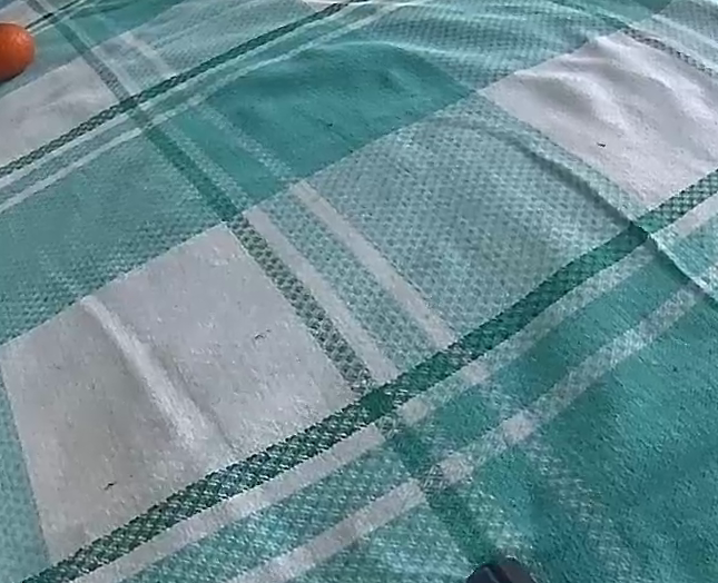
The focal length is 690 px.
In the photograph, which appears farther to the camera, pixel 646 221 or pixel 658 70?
pixel 658 70

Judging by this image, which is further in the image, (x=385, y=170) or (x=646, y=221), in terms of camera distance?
(x=385, y=170)

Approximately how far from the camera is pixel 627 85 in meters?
0.214

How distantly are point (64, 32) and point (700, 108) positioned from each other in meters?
0.310

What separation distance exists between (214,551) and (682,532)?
9.3 centimetres

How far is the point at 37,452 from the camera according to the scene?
0.148 meters

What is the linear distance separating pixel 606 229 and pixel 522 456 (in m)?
0.069

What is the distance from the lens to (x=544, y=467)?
13.0 centimetres

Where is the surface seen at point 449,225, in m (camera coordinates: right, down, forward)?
(0.024, -0.017, 0.181)

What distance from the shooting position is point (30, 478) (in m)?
0.143

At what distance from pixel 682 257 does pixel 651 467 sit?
0.059 meters

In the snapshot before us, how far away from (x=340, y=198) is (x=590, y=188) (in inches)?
2.81

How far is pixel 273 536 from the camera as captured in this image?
12.8 cm

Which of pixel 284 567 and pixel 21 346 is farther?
pixel 21 346

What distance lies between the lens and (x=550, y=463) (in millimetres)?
130

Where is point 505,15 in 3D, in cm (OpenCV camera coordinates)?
(6.4, -10.9, 25.6)

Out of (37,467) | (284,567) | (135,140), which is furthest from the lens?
(135,140)

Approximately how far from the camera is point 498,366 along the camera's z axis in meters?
0.148

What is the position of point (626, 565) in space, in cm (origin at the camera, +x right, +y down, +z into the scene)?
(5.2, 4.8, 11.4)

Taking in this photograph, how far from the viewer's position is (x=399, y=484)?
13.3cm

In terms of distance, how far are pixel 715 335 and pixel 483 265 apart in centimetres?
6.0

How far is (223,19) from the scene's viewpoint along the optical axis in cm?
29.3

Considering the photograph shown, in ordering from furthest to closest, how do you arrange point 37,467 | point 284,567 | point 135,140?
point 135,140 → point 37,467 → point 284,567
